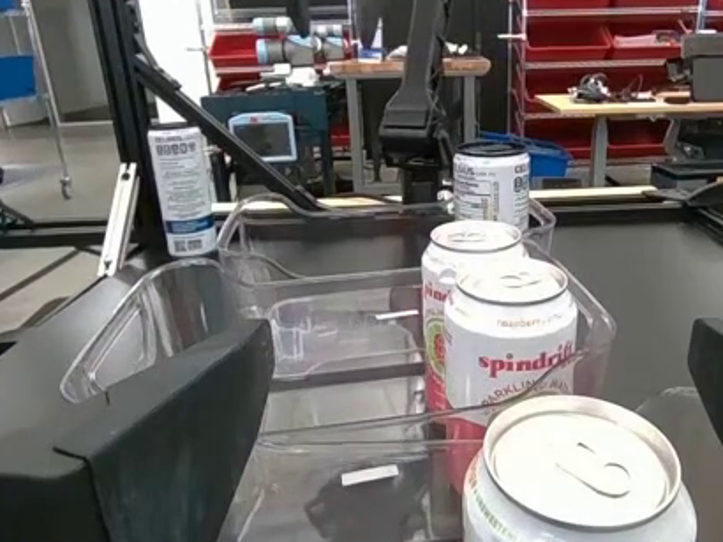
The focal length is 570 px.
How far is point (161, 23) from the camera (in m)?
3.823
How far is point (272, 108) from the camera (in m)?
2.350
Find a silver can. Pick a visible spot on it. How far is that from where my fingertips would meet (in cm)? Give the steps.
Where the fingertips would meet: pixel (484, 338), depth ≈ 10.9 cm
Silver can: pixel (491, 163), depth ≈ 41.2 cm
Ahead = object depth − fingertip depth = 41.2 − 10.9 = 30.3 cm
Right of the fingertips ≈ 3.4 cm
Down from the fingertips ≈ -7.4 cm
Distance = √(ahead² + right² + down²) = √(30.3² + 3.4² + (-7.4)²) = 31.4 cm
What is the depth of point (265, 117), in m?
2.285
